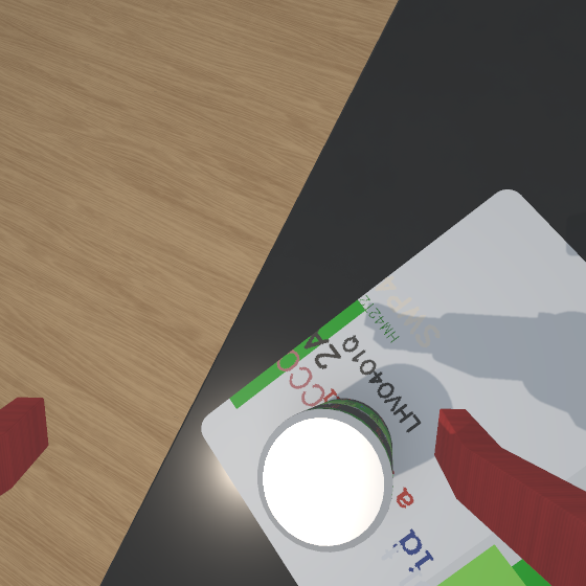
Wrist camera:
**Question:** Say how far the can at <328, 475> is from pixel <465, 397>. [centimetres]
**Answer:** 15.0 cm

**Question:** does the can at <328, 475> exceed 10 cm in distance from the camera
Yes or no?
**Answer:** yes

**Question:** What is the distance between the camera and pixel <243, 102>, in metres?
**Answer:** 1.316 m

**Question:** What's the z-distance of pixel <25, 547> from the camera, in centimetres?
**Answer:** 123.0 cm

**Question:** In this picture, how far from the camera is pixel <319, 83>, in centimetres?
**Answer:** 128.1 cm

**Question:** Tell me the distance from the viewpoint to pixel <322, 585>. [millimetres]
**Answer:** 339 mm

